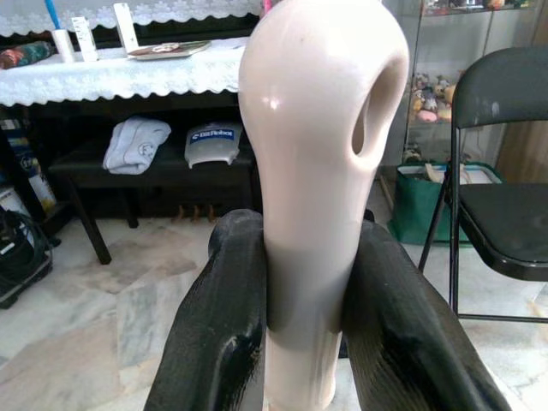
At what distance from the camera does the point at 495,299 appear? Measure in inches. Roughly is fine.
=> 42
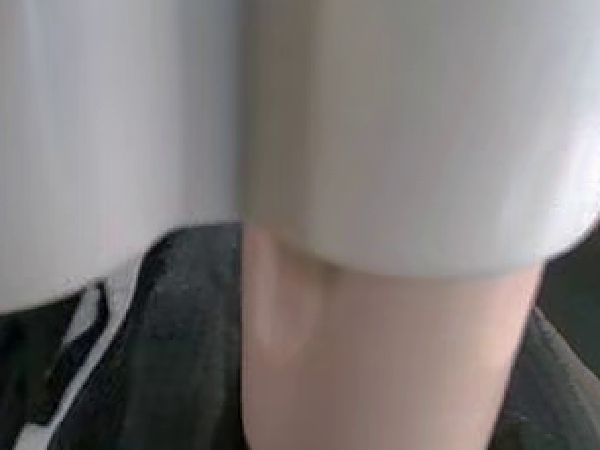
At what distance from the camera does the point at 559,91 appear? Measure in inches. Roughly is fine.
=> 2
